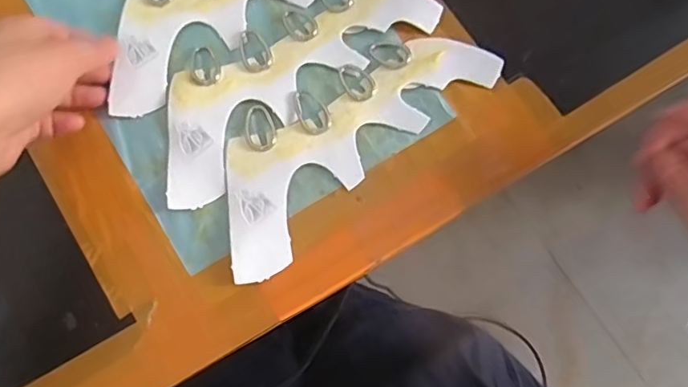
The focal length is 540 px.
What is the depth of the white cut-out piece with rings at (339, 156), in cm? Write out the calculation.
Opposite edges: (235, 283), (495, 55)
True span ≈ 22.7 cm
Span in pixels = √((495 − 235)² + (283 − 55)²) = 346 px
Depth = focal length × true span ÷ span in pixels = 540 × 22.7 ÷ 346 = 35.4 cm
